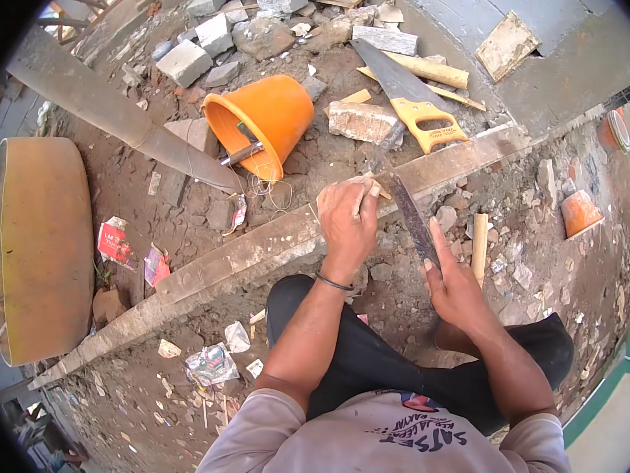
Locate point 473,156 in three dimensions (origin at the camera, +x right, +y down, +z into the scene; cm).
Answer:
(30.2, -15.8, 37.6)

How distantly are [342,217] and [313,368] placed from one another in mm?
233

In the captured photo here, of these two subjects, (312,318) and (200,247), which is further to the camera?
(200,247)

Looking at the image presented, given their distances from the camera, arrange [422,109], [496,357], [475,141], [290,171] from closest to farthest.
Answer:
[496,357] < [475,141] < [422,109] < [290,171]

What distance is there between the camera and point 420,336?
0.701 m

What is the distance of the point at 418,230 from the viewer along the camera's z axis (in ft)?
1.129

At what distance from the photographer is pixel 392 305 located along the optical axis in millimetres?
714

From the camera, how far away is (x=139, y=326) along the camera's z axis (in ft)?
1.497

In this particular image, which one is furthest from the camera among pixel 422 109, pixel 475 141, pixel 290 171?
pixel 290 171

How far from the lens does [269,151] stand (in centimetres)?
42.3

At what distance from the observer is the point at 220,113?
509 millimetres

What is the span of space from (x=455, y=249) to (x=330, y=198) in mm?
575

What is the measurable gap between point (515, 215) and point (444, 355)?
60.1cm

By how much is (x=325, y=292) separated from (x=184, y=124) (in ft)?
1.851

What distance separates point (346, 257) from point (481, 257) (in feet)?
2.037

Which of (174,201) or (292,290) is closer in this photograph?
(292,290)

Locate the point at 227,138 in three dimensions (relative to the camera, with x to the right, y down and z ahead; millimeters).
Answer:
(-233, -256, 568)

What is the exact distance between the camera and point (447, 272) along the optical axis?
11.52 inches

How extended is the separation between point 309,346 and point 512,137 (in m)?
0.588

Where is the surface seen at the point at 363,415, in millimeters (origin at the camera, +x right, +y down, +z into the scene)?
(67, 269, 287)

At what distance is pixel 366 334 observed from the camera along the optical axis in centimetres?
41.5

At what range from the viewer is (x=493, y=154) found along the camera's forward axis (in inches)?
14.59
